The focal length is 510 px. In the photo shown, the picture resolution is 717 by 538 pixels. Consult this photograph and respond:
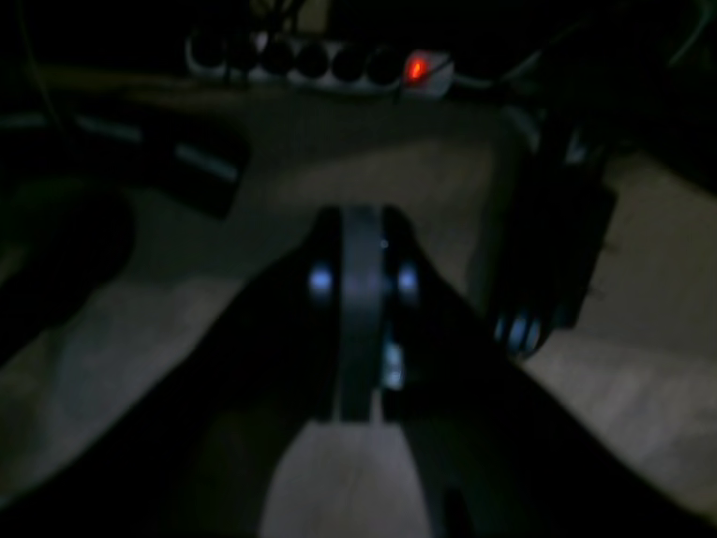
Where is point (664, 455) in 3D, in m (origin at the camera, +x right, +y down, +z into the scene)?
(0.458, 0.280, 0.765)

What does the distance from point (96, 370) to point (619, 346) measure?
0.726 m

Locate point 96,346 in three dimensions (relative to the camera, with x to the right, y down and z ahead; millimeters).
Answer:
(-359, 105, 687)

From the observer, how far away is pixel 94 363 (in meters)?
0.697

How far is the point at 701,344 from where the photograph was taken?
2.287 ft

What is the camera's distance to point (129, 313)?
0.667m

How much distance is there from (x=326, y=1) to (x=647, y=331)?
58.2 cm

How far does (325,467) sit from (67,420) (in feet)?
1.275

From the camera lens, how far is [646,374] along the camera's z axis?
2.364 ft

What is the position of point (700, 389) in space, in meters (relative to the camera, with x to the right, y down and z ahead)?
(0.482, 0.170, 0.722)

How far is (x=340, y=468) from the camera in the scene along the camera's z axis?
0.792m

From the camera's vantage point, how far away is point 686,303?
26.57 inches

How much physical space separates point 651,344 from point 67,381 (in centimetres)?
81.6

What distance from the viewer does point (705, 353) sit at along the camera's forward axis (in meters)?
0.703

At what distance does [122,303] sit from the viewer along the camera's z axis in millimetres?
662

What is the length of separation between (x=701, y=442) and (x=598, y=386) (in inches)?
7.15

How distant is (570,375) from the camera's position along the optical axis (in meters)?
0.730
